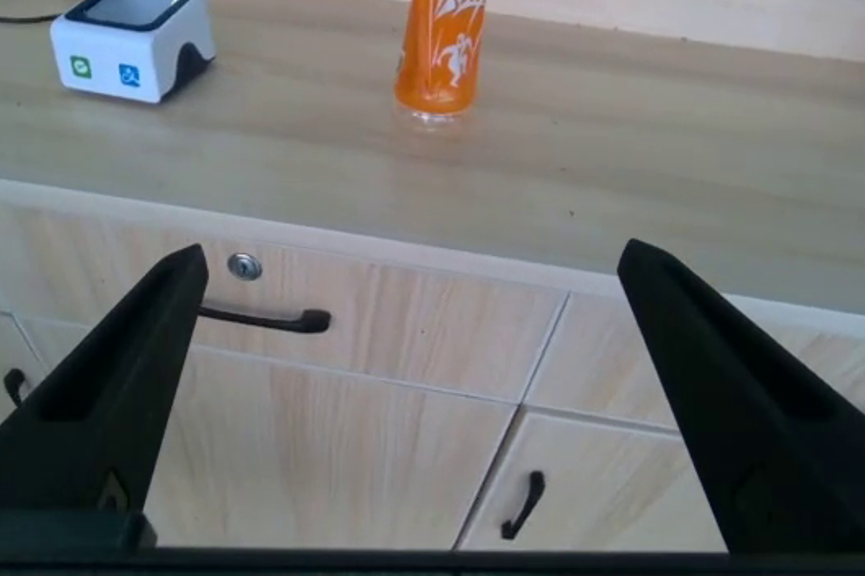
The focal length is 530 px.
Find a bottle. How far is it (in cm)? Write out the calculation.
Location: (436, 80)
Edges: (404, 50), (477, 59)
Size in pixels = sqrt((477 - 404)**2 + (59 - 50)**2) = 74 px
Real size ~ 5.7 cm
Distance = focal length * real size / size in pixels = 530 * 5.7 / 74 = 40.8 cm
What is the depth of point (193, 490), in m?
0.63
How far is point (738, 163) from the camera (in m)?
0.43
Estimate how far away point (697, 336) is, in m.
0.09
